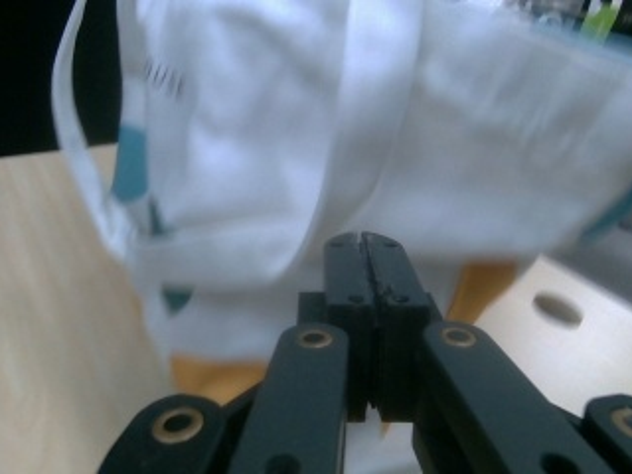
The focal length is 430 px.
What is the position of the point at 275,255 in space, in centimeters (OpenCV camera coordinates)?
(-1.5, 0.7, 16.0)

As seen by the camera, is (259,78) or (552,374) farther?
(552,374)

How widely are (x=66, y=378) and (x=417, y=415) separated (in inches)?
11.79

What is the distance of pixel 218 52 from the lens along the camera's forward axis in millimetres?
161

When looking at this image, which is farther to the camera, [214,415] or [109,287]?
[109,287]

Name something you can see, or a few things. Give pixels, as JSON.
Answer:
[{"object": "tote bag", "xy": [316, 139]}]

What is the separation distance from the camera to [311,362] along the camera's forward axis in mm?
65

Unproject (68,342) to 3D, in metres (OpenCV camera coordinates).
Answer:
(-0.185, 0.079, 0.319)

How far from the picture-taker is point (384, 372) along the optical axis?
7.7 centimetres

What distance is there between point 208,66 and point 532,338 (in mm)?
374

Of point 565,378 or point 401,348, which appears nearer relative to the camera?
point 401,348

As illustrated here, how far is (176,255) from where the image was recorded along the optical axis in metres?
0.17

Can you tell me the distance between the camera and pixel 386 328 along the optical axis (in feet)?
0.25

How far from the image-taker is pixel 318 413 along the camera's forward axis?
0.178ft

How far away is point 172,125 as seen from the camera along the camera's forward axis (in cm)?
17.7

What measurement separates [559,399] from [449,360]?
13.74 inches

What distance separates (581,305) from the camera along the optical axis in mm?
455

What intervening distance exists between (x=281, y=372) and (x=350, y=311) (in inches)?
0.81
